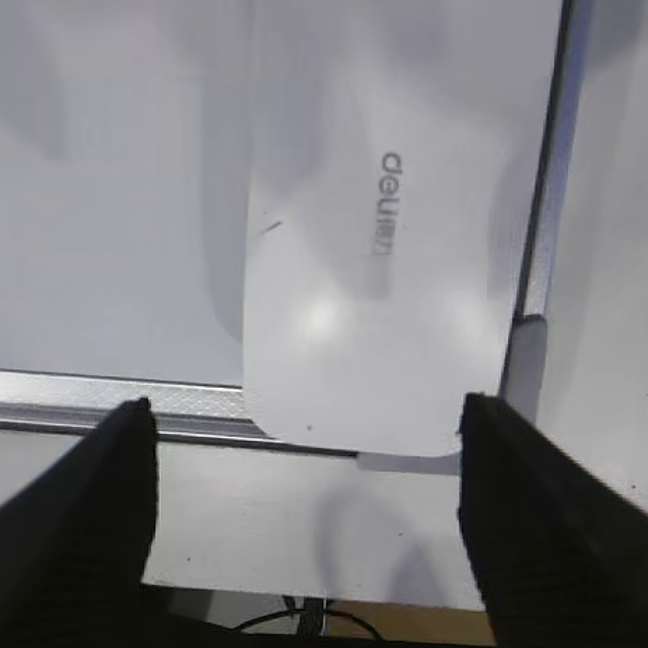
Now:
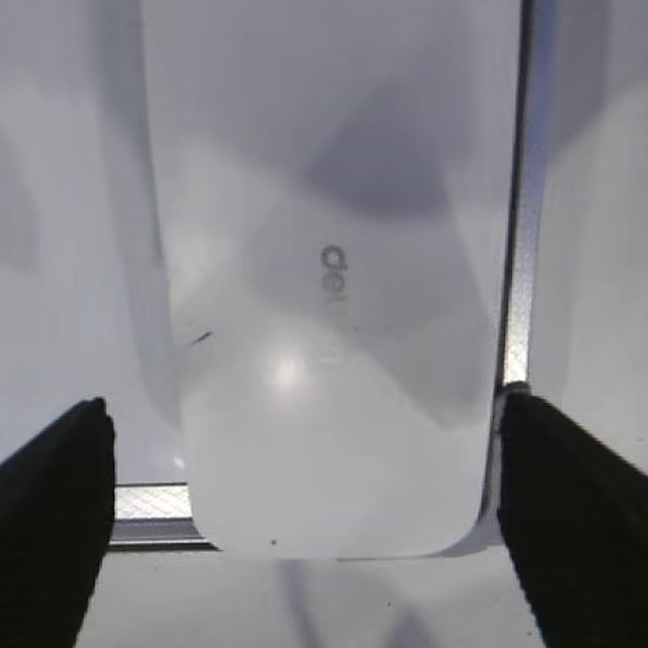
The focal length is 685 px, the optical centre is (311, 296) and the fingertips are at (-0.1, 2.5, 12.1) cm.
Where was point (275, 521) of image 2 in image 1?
[316, 411]
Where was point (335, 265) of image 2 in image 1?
[392, 169]
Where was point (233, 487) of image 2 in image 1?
[283, 374]
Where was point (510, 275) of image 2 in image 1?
[538, 206]
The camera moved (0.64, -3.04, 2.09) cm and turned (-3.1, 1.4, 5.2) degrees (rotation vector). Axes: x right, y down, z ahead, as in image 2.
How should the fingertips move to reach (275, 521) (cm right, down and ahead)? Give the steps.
In image 1: (316, 411)
Lens distortion: small
With the camera's turn undone = (316, 411) rotated by (3.1, -1.4, -5.2) degrees = (308, 373)
Parallax in y = 373 - 521 = -148 px
Pixels from centre = 373 - 296 = 77 px
Depth = (focal length * move down - pixels from centre * move ahead) / parallax = (685 * (-3.04) - 77 * 2.09) / (-148) = (-2082.4 - 160.93) / (-148) = -2243.33 / (-148) = 15.2 cm
Right of the camera = (x - centre x) * depth / focal length = (275 - 311) * 15.2 / 685 = -0.8 cm
Down from the camera = (y - centre y) * depth / focal length = (521 - 296) * 15.2 / 685 = 5.0 cm
Offset = (right, down, depth) - fingertips = (-0.8, 5.0, 15.2) - (-0.1, 2.5, 12.1) = (-0.7, 2.5, 3.1) cm
Between the fingers? no
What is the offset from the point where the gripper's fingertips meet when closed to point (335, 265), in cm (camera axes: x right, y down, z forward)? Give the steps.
In image 1: (392, 169)
Lens distortion: small
With the camera's turn undone = (392, 169) rotated by (3.1, -1.4, -5.2) degrees = (362, 124)
Parallax in y = 124 - 265 = -141 px
Pixels from centre = 124 - 296 = -172 px
Depth = (focal length * move down - pixels from centre * move ahead) / parallax = (685 * (-3.04) - (-172) * 2.09) / (-141) = (-2082.4 - (-359.48)) / (-141) = -1722.92 / (-141) = 12.2 cm
Right of the camera = (x - centre x) * depth / focal length = (335 - 311) * 12.2 / 685 = 0.4 cm
Down from the camera = (y - centre y) * depth / focal length = (265 - 296) * 12.2 / 685 = -0.6 cm
Offset = (right, down, depth) - fingertips = (0.4, -0.6, 12.2) - (-0.1, 2.5, 12.1) = (0.5, -3.1, 0.1) cm
Between the fingers? no
